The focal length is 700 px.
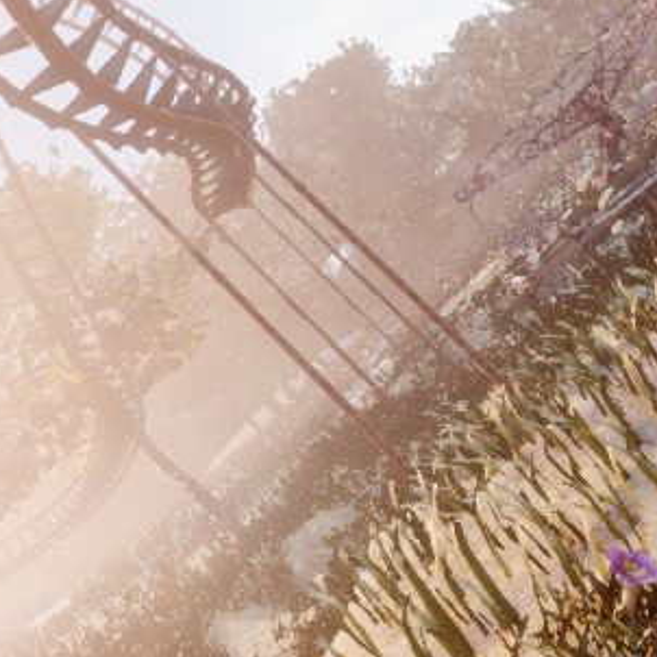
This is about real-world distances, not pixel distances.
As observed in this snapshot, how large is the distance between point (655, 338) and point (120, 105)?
9411 millimetres

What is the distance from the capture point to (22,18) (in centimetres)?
888

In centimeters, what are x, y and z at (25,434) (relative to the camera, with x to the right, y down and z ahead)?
(-1158, 376, 2729)

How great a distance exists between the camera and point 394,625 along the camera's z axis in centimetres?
909

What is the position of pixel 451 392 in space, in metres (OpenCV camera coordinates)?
(3.78, 1.78, 22.40)

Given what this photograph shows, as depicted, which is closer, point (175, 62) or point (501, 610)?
point (501, 610)

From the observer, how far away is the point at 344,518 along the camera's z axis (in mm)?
18584

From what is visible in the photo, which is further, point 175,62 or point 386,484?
point 386,484

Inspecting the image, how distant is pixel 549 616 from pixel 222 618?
13.2 meters

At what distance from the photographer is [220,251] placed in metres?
75.2

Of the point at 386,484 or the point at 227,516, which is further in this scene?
the point at 227,516

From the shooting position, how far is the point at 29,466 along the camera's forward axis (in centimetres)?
3031

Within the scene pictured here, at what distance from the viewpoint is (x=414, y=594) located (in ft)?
30.6

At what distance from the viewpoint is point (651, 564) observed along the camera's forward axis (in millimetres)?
5127

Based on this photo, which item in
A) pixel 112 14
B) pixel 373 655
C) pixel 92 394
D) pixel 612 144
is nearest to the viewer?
pixel 373 655

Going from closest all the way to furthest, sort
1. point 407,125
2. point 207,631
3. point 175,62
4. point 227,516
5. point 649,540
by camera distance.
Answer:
1. point 649,540
2. point 175,62
3. point 207,631
4. point 227,516
5. point 407,125

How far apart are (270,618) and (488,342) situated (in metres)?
12.1

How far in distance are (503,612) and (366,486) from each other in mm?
12943

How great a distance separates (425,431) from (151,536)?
2976cm

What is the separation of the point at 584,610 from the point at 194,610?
49.1 feet

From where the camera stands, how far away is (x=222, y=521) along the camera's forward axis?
32.3m

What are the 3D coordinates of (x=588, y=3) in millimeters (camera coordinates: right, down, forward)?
(26521, -33356, 66974)

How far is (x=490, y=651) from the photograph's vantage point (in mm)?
6727
